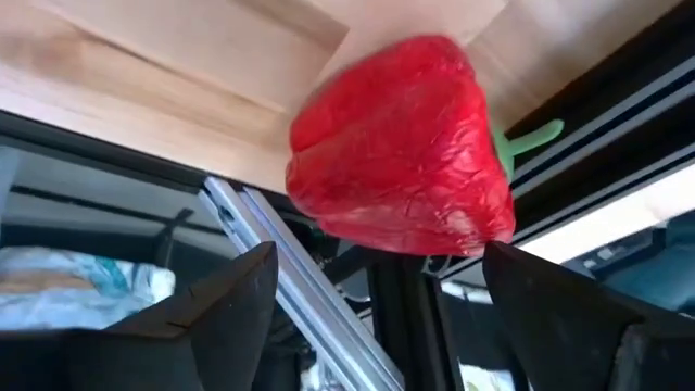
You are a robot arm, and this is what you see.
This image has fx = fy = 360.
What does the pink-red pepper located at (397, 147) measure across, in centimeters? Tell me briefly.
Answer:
The pink-red pepper located at (397, 147) measures 7.1 centimeters across.
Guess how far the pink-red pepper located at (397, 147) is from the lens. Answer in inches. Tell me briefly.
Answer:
In this image, the depth of the pink-red pepper located at (397, 147) is roughly 4.1 inches.
